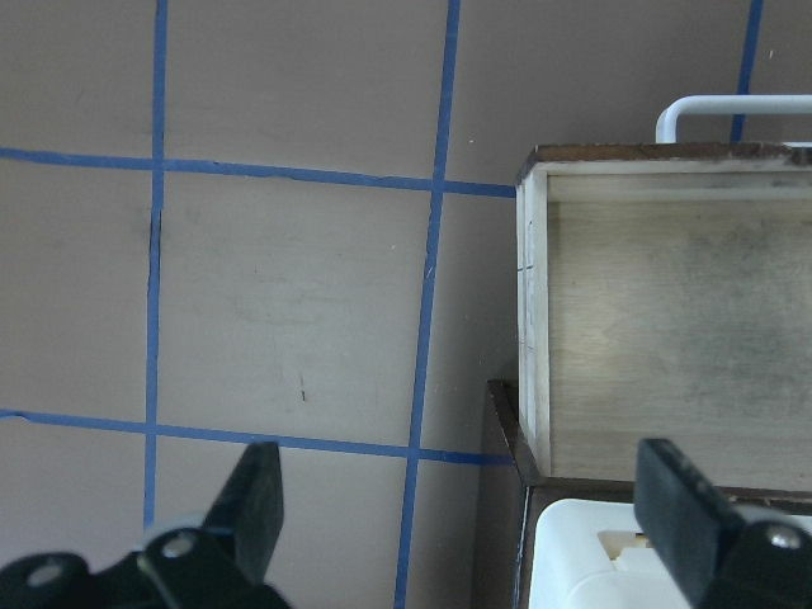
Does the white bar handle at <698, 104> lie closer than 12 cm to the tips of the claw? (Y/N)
N
